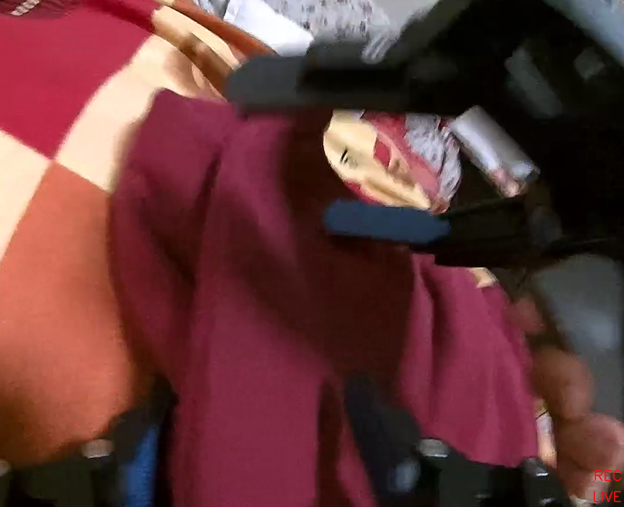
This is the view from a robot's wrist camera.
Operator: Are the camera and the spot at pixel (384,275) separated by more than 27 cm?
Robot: nope
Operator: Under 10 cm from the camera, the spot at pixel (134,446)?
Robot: yep
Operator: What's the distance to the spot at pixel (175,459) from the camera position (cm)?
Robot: 8 cm
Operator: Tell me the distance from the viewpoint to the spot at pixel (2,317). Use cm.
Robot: 7 cm
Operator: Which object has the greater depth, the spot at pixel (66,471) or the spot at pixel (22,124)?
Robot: the spot at pixel (22,124)
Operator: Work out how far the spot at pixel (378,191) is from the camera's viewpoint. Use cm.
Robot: 48 cm
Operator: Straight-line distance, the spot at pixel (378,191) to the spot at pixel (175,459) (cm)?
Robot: 45 cm
